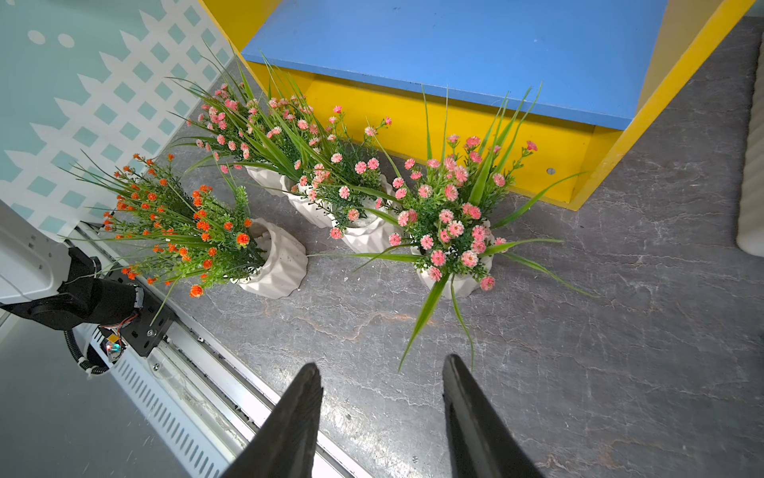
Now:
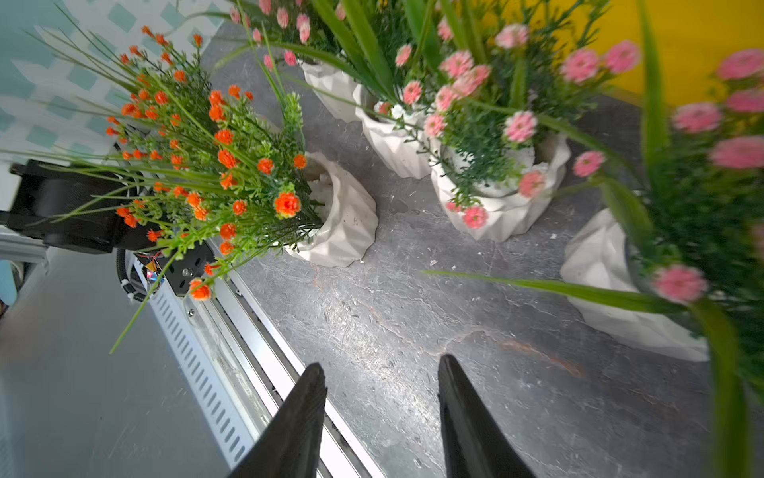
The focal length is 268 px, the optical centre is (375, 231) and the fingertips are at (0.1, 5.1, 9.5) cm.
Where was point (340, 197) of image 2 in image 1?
[276, 243]
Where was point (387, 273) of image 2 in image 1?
[317, 293]
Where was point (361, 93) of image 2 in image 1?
[285, 179]
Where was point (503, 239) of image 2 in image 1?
[381, 252]
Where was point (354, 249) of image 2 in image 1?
[291, 279]
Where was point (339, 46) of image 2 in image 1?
[267, 160]
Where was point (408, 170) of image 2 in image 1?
[323, 222]
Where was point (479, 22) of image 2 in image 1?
[330, 148]
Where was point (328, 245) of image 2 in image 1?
[271, 276]
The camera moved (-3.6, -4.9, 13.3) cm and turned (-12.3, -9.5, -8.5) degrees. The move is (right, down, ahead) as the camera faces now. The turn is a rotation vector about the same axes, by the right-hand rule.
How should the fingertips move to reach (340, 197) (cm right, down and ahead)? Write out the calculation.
In image 1: (276, 243)
Lens distortion: small, but non-square pixels can throw off triangulation
Depth by eye: about 21.8 cm
Right of the camera: about -2.8 cm
Down from the camera: about -2.6 cm
Offset = (right, down, depth) - fingertips = (-2.8, -2.6, 21.8) - (0.1, 5.1, 9.5) = (-2.9, -7.7, 12.3) cm
Between the fingers? no
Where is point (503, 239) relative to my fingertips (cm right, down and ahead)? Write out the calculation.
In image 1: (381, 252)
Lens distortion: small
Without the rotation = (381, 252) rotated by (12.3, 9.5, 8.5) degrees = (427, 198)
Shift in x = 427 - 503 = -76 px
Pixels from centre = 427 - 375 = 52 px
Depth = (focal length * move right - pixels from centre * move ahead) / shift = (268 * (-3.6) - 52 * 13.3) / (-76) = (-964.8 - 691.6) / (-76) = -1656.4 / (-76) = 21.8 cm
Right of the camera = (x - centre x) * depth / focal length = (503 - 375) * 21.8 / 268 = 10.4 cm
Down from the camera = (y - centre y) * depth / focal length = (239 - 231) * 21.8 / 268 = 0.7 cm
Offset = (right, down, depth) - fingertips = (10.4, 0.7, 21.8) - (0.1, 5.1, 9.5) = (10.3, -4.4, 12.3) cm
Between the fingers? no
